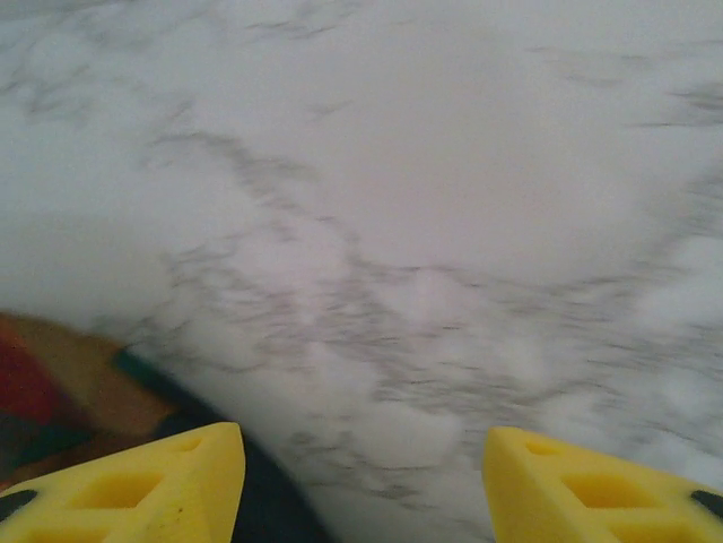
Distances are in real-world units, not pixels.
Judging from the image, how far is the spot at pixel column 393, row 319 from the spot at pixel column 618, row 113? About 10.3 cm.
For this image, is the camera closer to the spot at pixel column 393, row 319 or not, when compared with the spot at pixel column 62, row 487? No.
Say the depth of the spot at pixel column 435, row 162. About 16.5 cm.
Quick one: the spot at pixel column 207, row 279 nearer the lens than the spot at pixel column 618, row 113? No.
Guess how far the spot at pixel column 139, row 127 is from the lens. About 21.3 cm.
